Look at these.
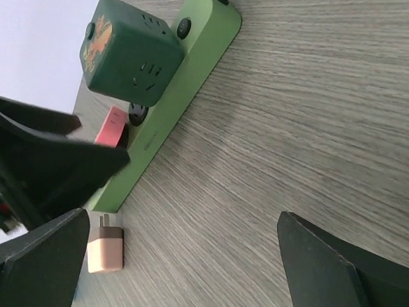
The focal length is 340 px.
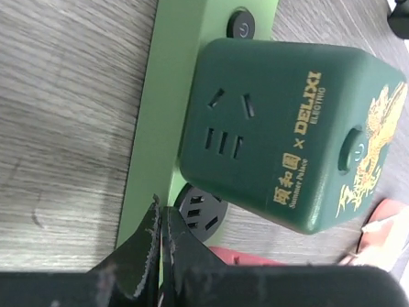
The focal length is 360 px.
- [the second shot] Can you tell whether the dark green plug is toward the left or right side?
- Right.
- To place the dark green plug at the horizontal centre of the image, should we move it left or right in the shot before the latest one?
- Right.
